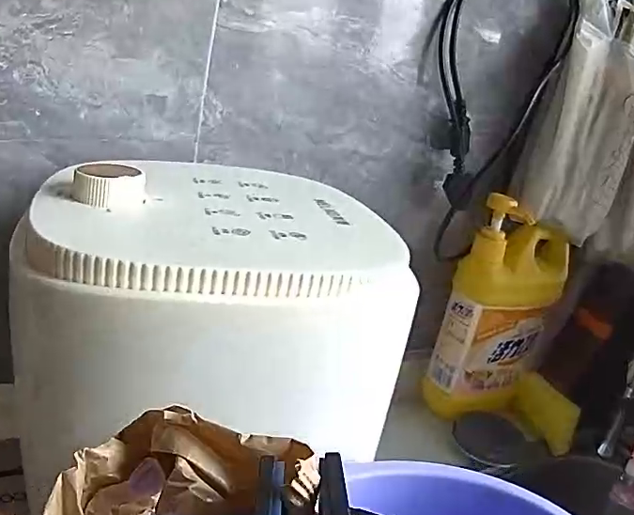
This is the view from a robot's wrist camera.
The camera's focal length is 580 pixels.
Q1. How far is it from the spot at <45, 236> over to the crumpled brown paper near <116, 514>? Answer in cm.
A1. 13.2 cm

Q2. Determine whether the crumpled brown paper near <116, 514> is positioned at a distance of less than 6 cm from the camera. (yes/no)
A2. no

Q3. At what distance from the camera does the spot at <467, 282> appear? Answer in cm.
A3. 55.7 cm

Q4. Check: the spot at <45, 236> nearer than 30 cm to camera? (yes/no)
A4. yes

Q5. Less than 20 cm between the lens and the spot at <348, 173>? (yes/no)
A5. no

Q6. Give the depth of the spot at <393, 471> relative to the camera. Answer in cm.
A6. 25.8 cm

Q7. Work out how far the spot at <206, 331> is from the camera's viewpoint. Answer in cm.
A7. 21.4 cm

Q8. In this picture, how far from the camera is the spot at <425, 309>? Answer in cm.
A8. 60.7 cm

